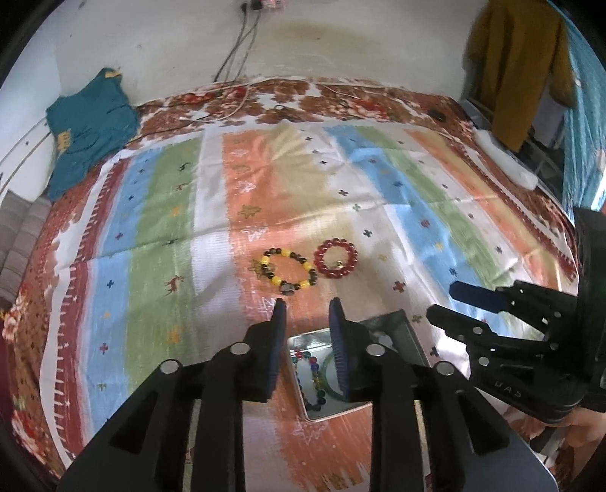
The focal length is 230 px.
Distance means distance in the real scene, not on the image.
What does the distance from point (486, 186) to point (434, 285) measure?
55.7 centimetres

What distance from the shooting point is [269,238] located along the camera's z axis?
1.220ft

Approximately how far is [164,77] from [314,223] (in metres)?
0.948

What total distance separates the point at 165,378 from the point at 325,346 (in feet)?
0.759

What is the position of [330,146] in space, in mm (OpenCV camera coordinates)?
(63, -278, 582)

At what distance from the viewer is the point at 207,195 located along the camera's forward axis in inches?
16.78

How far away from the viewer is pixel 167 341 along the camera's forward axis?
0.249 meters

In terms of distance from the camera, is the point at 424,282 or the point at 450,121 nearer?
the point at 424,282

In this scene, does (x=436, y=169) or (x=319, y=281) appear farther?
(x=436, y=169)

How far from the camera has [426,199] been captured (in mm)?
489

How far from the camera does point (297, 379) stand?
0.198m

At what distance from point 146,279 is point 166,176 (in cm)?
27.8

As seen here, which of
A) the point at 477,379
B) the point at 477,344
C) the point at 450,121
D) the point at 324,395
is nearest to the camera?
the point at 477,379

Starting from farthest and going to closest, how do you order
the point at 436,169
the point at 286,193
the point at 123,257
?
the point at 436,169, the point at 286,193, the point at 123,257

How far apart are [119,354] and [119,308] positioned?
0.251 ft

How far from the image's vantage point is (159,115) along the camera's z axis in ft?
2.085

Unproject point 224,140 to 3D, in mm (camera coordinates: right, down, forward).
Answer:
(-225, -298, 559)

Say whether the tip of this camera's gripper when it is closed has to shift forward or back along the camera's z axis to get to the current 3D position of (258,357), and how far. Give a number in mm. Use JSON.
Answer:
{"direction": "back", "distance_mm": 55}

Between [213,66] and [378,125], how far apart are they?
28.43 inches

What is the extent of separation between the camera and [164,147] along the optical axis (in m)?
0.537

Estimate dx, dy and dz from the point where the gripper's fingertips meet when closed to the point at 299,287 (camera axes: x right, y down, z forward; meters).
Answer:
(-0.011, 0.019, 0.199)

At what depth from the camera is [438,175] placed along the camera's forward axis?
580 millimetres

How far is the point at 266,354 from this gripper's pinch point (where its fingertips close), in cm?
5.5

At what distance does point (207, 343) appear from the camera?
256 mm

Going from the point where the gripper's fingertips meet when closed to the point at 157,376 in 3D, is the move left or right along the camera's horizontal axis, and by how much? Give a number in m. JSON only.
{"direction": "left", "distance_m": 0.050}

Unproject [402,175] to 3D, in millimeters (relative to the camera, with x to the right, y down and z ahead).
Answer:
(241, -189, 533)

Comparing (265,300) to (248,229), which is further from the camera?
(248,229)
